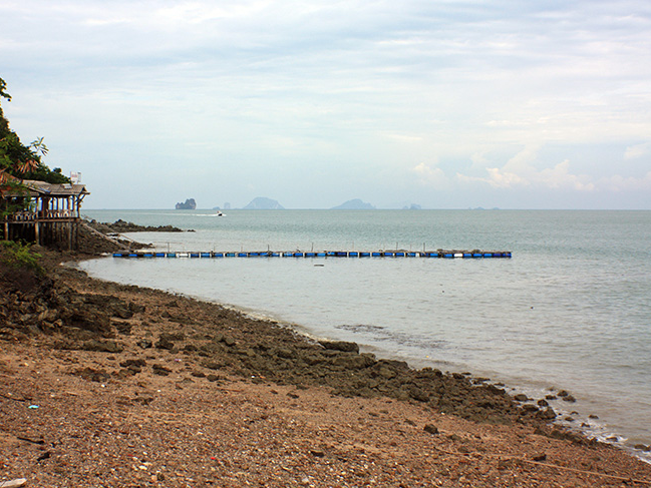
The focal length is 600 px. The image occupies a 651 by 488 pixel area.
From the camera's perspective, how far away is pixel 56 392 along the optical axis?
415 inches

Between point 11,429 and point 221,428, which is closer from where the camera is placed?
point 11,429

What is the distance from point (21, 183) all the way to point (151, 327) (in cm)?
599

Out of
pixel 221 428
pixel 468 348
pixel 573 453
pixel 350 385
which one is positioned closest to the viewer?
pixel 221 428

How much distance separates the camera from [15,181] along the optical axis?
57.4 ft

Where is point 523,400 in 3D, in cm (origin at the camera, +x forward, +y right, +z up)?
(1576, 517, -410)

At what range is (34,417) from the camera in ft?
29.4

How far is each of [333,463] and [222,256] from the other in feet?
179

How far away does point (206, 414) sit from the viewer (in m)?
10.7

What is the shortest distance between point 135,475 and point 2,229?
46.3 m

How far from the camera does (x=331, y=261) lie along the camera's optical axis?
60.2 meters

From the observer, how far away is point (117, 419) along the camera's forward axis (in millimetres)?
9499

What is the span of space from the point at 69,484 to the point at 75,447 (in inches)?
44.5

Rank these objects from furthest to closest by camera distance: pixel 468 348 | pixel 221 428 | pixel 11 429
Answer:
pixel 468 348
pixel 221 428
pixel 11 429

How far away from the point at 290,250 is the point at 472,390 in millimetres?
60389

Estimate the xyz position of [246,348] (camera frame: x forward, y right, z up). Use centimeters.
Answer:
(1816, -242, -318)

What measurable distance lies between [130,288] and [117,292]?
2.20 metres

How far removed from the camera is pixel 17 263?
1742 centimetres

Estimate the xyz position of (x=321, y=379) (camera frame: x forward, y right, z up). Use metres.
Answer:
(15.53, -0.11, -3.52)

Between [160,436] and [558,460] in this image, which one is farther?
[558,460]

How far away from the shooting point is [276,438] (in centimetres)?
984

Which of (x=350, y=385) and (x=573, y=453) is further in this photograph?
(x=350, y=385)

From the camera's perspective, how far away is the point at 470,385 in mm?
16628
